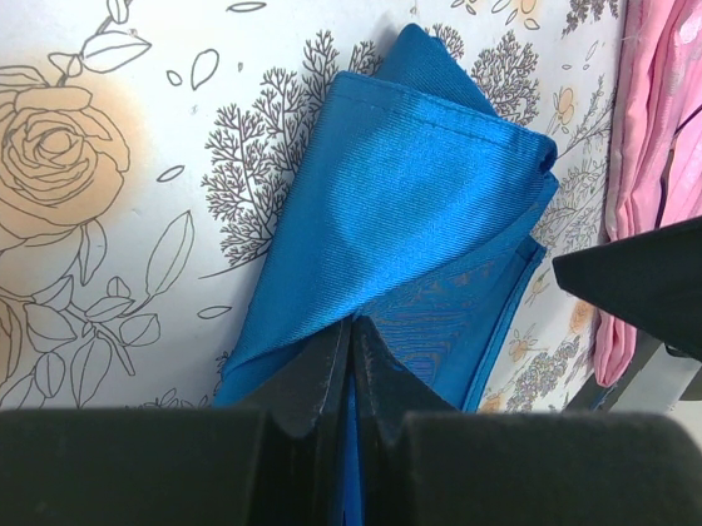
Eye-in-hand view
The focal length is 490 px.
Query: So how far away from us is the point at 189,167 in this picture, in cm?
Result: Approx. 10.4 cm
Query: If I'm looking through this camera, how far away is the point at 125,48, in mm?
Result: Approx. 87 mm
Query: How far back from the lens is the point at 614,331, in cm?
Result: Approx. 33.7 cm
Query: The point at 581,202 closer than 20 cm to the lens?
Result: No
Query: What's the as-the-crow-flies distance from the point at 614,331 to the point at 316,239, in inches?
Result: Approx. 11.7 in
